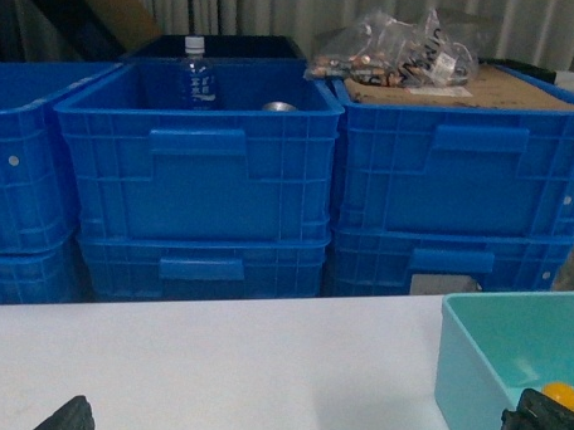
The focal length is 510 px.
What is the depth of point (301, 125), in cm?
54.3
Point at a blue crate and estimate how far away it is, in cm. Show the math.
Position in the image: (237, 174)
Edge pixels: (72, 153), (333, 151)
Size in the image = sqrt((333 - 72)^2 + (153 - 151)^2) = 261 px
Physical size: about 28.6 cm
Depth = focal length * physical size / size in the image = 510 * 28.6 / 261 = 55.9 cm
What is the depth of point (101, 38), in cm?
126.1
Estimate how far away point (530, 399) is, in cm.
9.6
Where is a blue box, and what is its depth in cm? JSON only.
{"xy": [460, 171], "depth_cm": 60.4}
